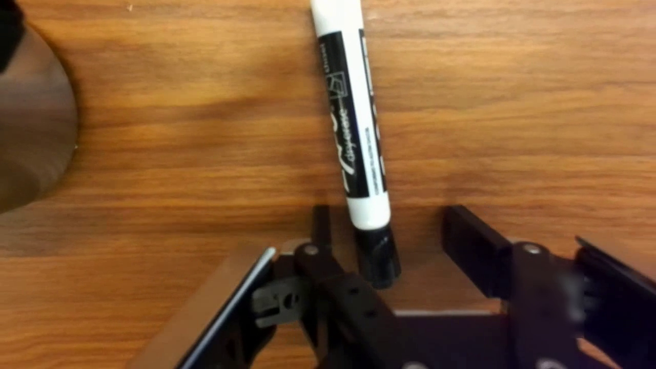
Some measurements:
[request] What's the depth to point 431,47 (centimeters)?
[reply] 15.7 centimeters
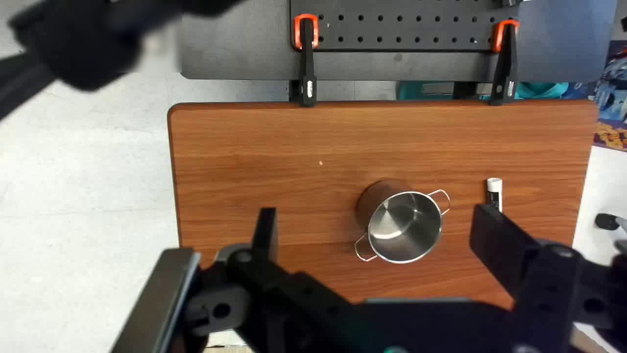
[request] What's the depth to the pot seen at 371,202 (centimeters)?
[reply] 46.8 centimeters
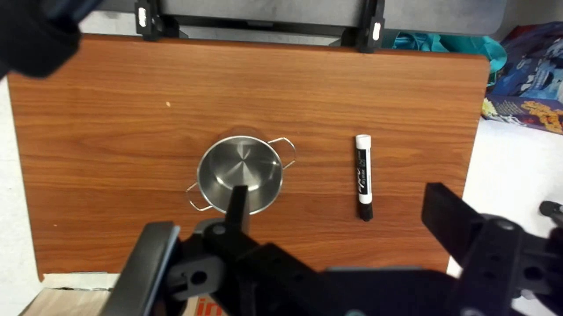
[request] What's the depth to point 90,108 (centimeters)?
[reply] 40.0 centimeters
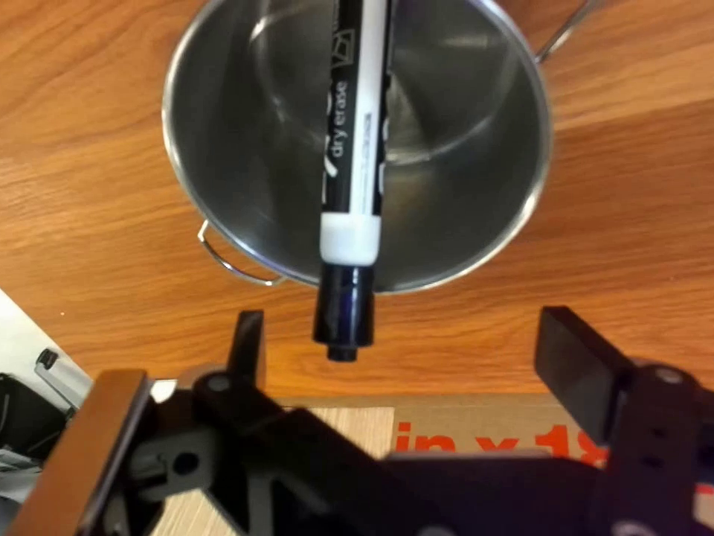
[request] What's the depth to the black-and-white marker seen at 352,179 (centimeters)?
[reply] 14.6 centimeters
